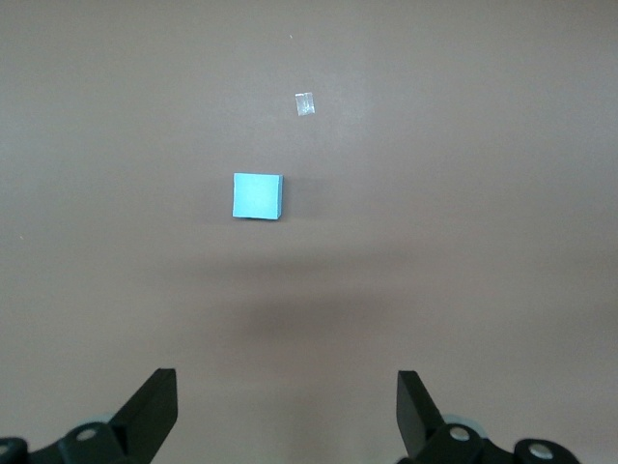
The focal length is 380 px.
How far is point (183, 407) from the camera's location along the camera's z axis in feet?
2.064

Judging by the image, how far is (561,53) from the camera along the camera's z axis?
53.1 cm

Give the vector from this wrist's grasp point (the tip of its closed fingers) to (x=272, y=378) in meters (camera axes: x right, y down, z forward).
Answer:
(-0.055, 0.174, 0.457)

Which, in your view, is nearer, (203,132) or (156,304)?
(203,132)

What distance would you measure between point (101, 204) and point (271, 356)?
1.168 ft

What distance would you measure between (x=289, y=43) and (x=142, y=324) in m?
0.486

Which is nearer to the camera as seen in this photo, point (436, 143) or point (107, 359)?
point (436, 143)

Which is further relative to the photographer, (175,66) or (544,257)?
(544,257)

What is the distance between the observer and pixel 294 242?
58.0 centimetres

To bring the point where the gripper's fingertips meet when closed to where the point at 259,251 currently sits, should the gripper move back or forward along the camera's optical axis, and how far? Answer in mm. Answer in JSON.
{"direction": "forward", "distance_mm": 418}

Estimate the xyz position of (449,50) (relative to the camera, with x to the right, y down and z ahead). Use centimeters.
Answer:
(19.6, -26.4, 52.8)

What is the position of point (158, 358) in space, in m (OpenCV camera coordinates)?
(-0.252, 0.201, 0.613)

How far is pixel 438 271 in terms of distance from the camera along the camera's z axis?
1.934 feet

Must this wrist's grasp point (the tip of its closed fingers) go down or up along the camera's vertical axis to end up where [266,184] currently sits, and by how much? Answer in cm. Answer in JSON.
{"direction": "up", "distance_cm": 13.4}

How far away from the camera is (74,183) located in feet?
1.831

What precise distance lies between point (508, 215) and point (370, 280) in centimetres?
23.5

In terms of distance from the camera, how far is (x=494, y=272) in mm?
591

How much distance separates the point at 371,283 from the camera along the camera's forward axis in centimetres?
59.2

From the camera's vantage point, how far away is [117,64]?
0.527 m

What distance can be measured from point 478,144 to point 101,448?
57.9 cm

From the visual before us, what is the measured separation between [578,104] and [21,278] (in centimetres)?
89.0

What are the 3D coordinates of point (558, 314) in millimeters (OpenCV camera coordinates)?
(403, 128, 606)

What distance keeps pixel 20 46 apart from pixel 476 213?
2.301ft

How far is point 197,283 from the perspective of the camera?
0.590m

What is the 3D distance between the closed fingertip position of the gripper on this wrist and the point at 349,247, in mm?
425
